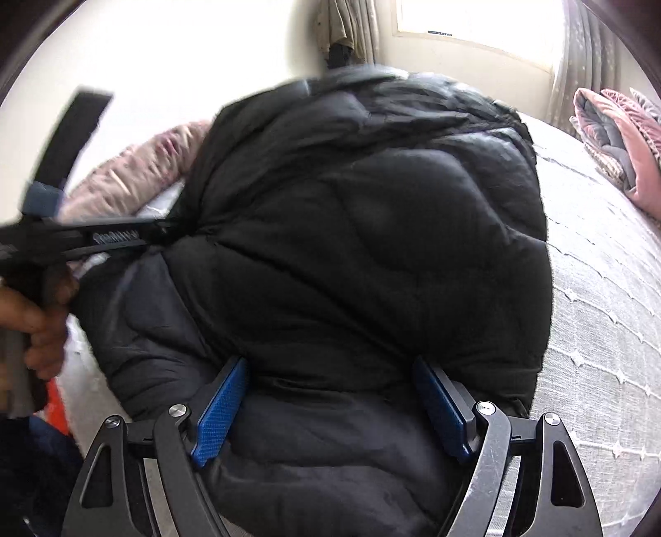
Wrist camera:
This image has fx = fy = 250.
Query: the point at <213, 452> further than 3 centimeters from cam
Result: Yes
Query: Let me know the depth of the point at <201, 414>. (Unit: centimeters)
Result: 6.8
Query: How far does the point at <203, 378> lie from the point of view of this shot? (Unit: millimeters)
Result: 101
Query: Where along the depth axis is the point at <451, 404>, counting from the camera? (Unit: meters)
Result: 0.077
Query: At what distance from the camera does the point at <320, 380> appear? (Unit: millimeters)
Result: 101
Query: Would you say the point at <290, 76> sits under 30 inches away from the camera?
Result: No
